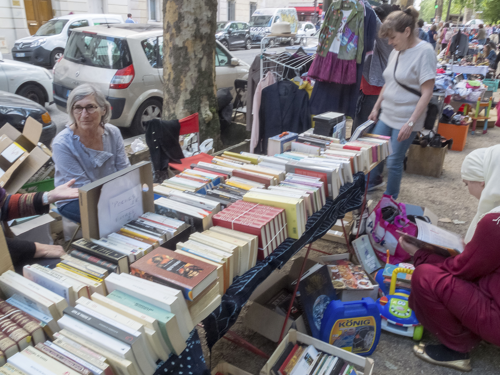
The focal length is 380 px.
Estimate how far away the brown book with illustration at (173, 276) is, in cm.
142.6
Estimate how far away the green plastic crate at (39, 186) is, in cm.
360.0
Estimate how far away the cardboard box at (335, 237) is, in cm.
371.5
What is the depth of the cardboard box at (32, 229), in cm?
319.5
